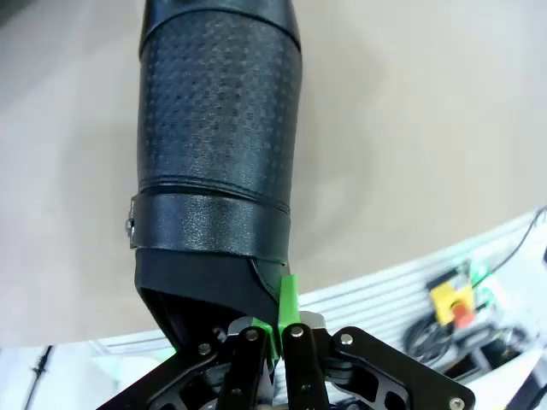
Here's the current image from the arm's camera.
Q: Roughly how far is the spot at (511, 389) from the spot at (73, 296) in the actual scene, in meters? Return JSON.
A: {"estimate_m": 1.214}
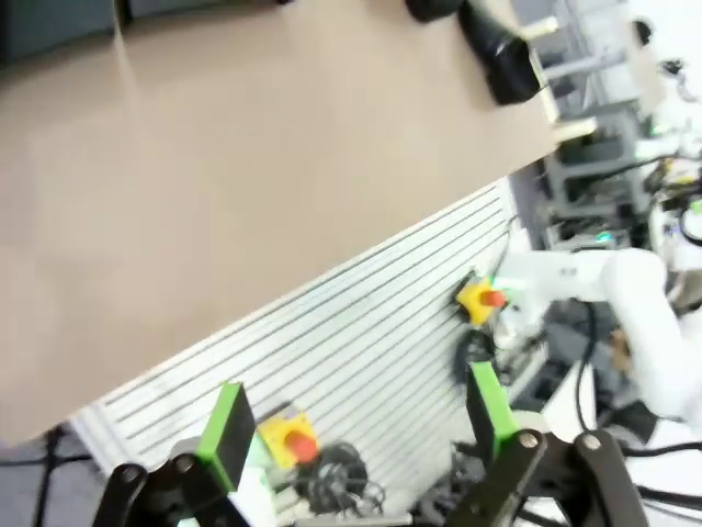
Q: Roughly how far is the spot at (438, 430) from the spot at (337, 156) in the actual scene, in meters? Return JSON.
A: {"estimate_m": 0.650}
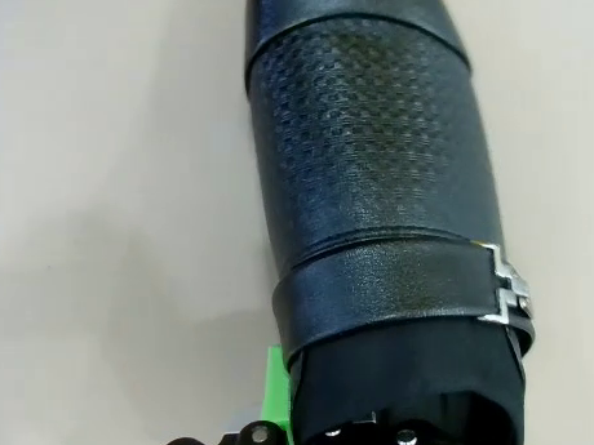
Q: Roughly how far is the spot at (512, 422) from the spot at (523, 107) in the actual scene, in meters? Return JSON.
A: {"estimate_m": 0.139}
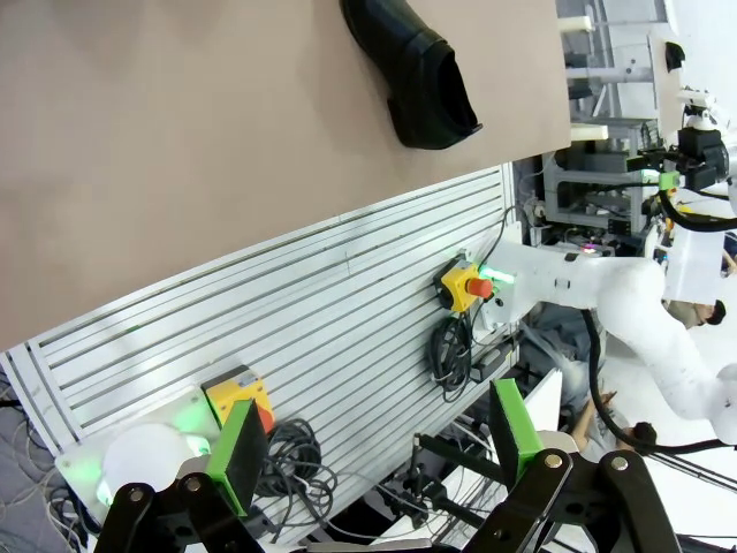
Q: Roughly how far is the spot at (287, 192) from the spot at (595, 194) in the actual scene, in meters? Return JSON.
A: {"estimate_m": 2.611}
